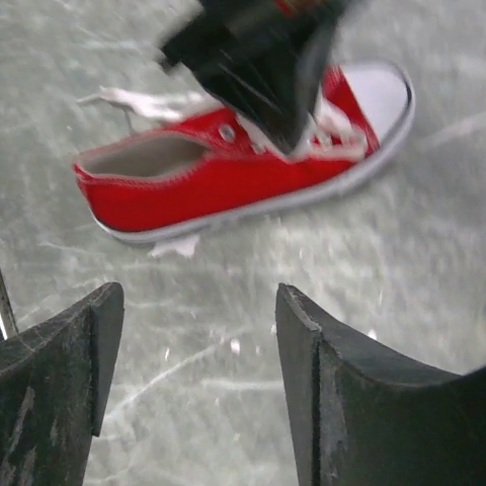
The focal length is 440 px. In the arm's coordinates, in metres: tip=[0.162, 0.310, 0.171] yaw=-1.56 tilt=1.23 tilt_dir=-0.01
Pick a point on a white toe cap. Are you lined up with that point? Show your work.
White toe cap: pixel (379, 83)
Where the gripper would land, going straight down: (193, 350)
Gap right in the picture ~ 0.130 m
Gap up in the picture ~ 0.182 m
Picture right, in the arm's axes = (cos(yaw), sin(yaw)) = (cos(-1.56), sin(-1.56)) = (0.011, -1.000)
Picture up, in the arm's axes = (-sin(yaw), cos(yaw)) = (1.000, 0.011)
Move = gap right * picture right + gap up * picture up = 0.130 * (0.011, -1.000) + 0.182 * (1.000, 0.011) = (0.183, -0.128) m
Goal = tip + move = (0.162, 0.310) + (0.183, -0.128) = (0.345, 0.182) m
Length of the move = sqrt(0.183**2 + (-0.128)**2) = 0.223 m
Lined up (within 0.02 m)? 0.223 >= 0.02, so no
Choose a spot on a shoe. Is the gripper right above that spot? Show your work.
Shoe: pixel (196, 174)
Where the gripper would land, going straight down: (193, 350)
Gap right in the picture ~ -0.001 m
Gap up in the picture ~ 0.103 m
Picture right, in the arm's axes = (cos(yaw), sin(yaw)) = (cos(-1.56), sin(-1.56)) = (0.011, -1.000)
Picture up, in the arm's axes = (-sin(yaw), cos(yaw)) = (1.000, 0.011)
Move = gap right * picture right + gap up * picture up = -0.001 * (0.011, -1.000) + 0.103 * (1.000, 0.011) = (0.103, 0.002) m
Goal = tip + move = (0.162, 0.310) + (0.103, 0.002) = (0.265, 0.312) m
Length of the move = sqrt(0.103**2 + 0.002**2) = 0.103 m
Lined up (within 0.02 m)? 0.103 >= 0.02, so no
